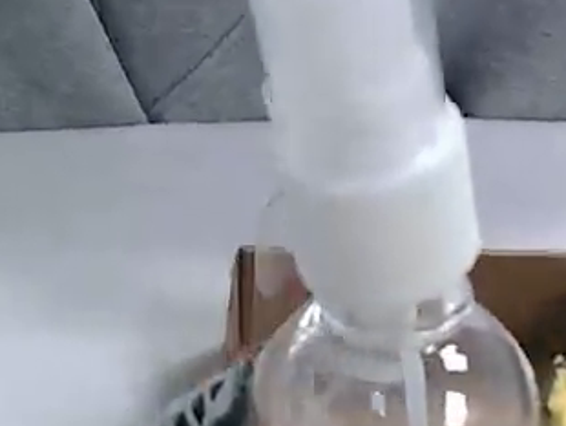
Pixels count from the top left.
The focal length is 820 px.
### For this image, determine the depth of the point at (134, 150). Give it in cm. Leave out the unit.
52

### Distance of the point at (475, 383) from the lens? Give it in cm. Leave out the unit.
10

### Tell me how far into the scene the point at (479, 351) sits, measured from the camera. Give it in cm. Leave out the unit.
11

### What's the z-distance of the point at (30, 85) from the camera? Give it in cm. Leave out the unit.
55

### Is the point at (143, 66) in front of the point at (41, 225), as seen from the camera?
no

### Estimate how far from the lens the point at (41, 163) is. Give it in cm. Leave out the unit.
51

